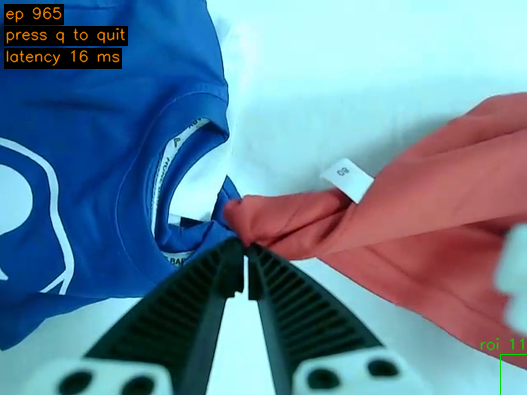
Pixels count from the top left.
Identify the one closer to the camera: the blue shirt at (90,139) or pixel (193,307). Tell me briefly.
Comparing the blue shirt at (90,139) with pixel (193,307), the nearer to the camera is pixel (193,307).

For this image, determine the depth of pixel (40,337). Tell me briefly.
The distance between the lens and pixel (40,337) is 8.9 in.

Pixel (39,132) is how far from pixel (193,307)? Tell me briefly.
Between pixel (193,307) and pixel (39,132), the distance is 5.8 in.

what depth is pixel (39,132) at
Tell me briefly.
The distance from the camera to pixel (39,132) is 7.5 in.

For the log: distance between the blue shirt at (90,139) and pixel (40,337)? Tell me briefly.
The segment joining the blue shirt at (90,139) and pixel (40,337) has a length of 5.1 in.

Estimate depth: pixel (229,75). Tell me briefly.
The camera sees pixel (229,75) at a depth of 8.1 in.

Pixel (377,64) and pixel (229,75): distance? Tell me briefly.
The distance of pixel (377,64) from pixel (229,75) is about 3.3 in.

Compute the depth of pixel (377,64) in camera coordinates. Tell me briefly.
The range from the camera to pixel (377,64) is 8.4 in.

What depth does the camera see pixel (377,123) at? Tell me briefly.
From the viewpoint of this photo, pixel (377,123) is 8.6 in away.

